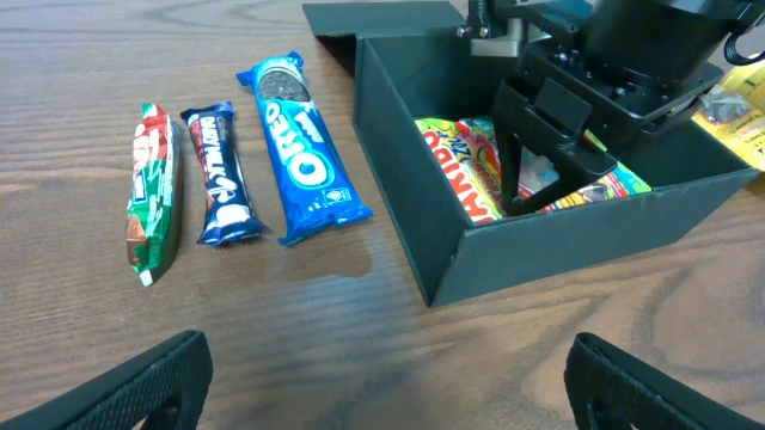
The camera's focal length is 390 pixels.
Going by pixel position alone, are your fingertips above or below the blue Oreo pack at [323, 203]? The fingertips appear below the blue Oreo pack at [323, 203] in the image.
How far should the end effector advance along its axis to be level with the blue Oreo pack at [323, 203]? Estimated 14.6 cm.
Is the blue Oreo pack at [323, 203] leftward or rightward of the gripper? Easy: left.
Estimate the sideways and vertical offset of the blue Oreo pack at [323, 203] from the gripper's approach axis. Move 3.7 cm left and 2.5 cm down.
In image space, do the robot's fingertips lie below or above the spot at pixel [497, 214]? The robot's fingertips appear below the spot at pixel [497, 214] in the photo.
